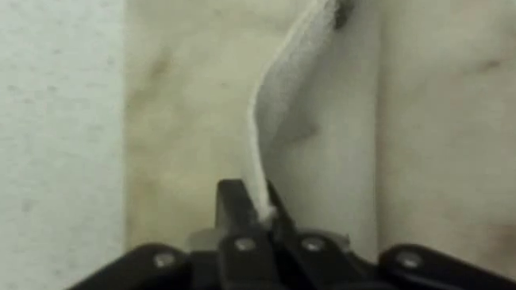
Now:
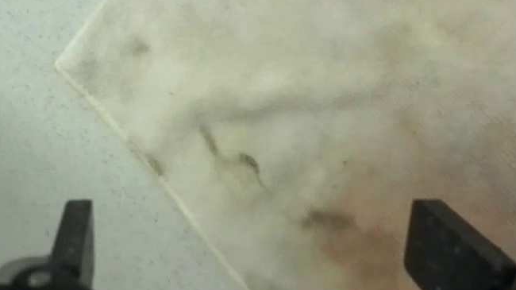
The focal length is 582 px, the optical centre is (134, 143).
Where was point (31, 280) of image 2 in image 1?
on the gripper
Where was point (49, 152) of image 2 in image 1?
out of view
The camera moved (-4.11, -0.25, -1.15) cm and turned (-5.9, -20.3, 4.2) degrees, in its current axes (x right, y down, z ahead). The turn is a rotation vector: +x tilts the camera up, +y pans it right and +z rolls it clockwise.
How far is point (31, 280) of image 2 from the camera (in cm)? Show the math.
Same point in image 1: it moves with the camera, so can't triangulate
Estimated depth ≈ 11.4 cm
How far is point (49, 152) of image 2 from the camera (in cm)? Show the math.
Same point in image 1: out of view, so can't triangulate
Estimated depth ≈ 41.0 cm
